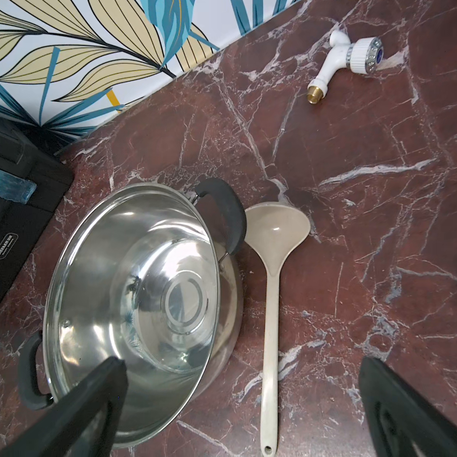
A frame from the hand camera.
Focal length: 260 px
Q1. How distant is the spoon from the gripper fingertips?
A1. Around 24.4 centimetres, I'd say.

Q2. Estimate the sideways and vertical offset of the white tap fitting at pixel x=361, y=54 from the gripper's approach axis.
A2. The gripper should go 15.5 centimetres right and 12.3 centimetres up.

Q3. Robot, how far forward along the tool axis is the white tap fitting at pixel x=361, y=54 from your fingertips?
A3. It's 32.8 centimetres.

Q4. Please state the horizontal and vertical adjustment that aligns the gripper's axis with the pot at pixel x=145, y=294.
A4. The sideways and vertical offset from the gripper's axis to the pot at pixel x=145, y=294 is 15.6 centimetres left and 19.4 centimetres down.

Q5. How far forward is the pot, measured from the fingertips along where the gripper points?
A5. Roughly 26.4 centimetres.

